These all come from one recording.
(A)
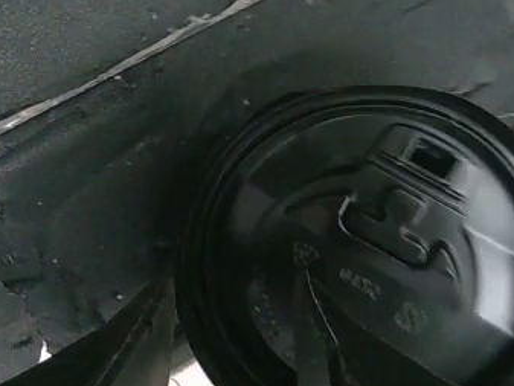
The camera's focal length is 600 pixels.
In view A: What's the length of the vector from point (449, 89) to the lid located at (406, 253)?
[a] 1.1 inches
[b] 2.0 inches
b
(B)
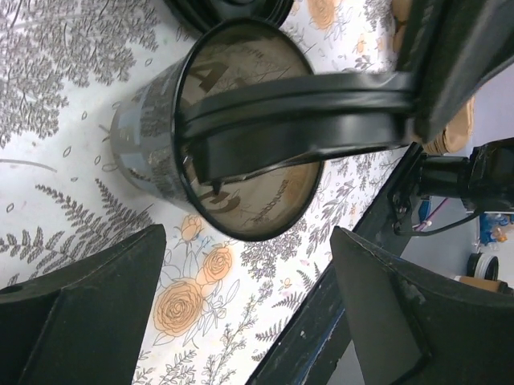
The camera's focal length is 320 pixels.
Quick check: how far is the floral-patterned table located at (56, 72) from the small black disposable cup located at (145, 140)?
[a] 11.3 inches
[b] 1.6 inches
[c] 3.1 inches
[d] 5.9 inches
c
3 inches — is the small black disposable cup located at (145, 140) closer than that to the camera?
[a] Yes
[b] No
b
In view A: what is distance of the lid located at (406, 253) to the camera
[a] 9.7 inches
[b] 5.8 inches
b
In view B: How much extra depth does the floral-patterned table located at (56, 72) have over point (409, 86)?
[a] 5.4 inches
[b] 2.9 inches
b
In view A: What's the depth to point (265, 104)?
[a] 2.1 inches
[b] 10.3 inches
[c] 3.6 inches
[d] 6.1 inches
d
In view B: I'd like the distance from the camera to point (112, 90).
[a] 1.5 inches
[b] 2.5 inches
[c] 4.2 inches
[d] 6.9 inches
d
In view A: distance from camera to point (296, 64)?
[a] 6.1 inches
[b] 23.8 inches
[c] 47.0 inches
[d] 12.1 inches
a
